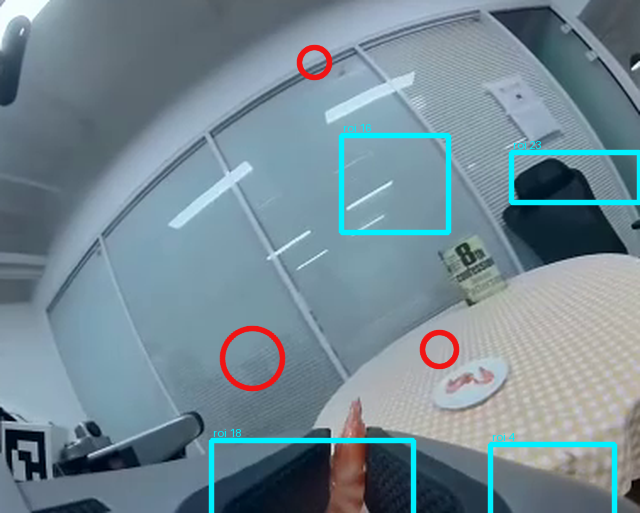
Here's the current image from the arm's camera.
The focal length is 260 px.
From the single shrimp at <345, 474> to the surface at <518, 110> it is 6.3 ft.
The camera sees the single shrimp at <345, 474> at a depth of 0.3 ft.
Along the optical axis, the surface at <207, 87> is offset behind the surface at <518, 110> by 1.4 ft.
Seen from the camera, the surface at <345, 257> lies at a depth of 4.3 ft.
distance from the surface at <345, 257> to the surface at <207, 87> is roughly 5.1 ft
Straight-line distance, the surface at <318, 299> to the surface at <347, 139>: 2.9 ft.
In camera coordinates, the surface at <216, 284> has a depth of 4.6 ft.
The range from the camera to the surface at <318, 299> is 4.2 ft.
